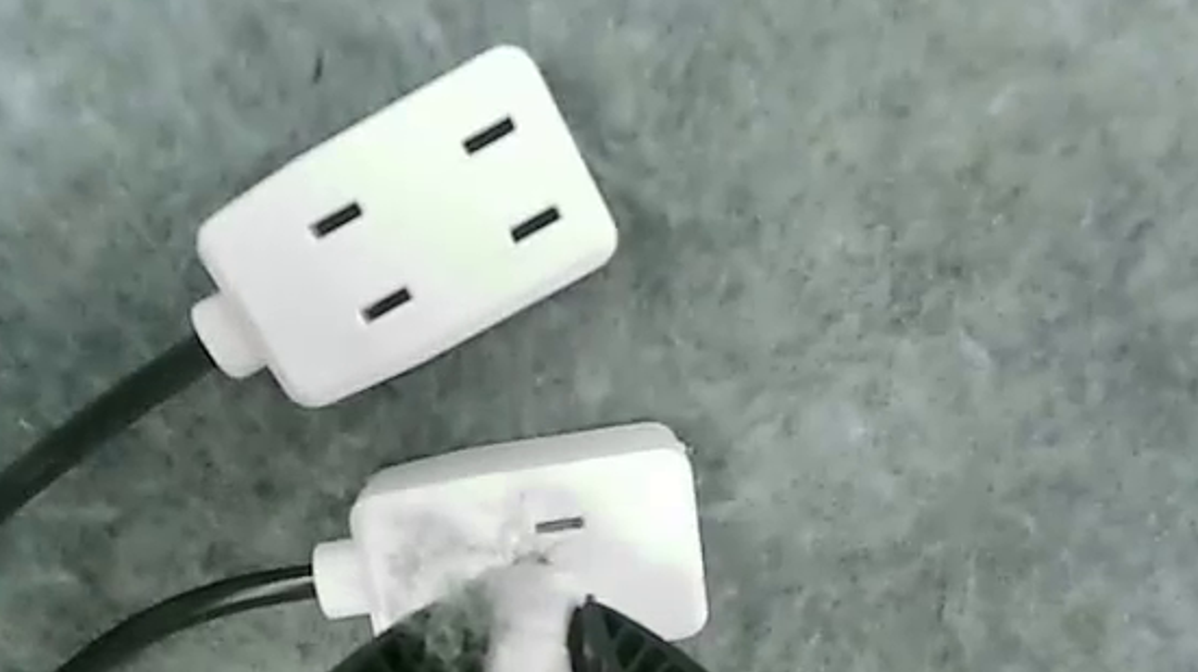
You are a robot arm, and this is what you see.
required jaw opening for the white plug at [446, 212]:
0.03 m.
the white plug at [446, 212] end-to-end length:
0.06 m.
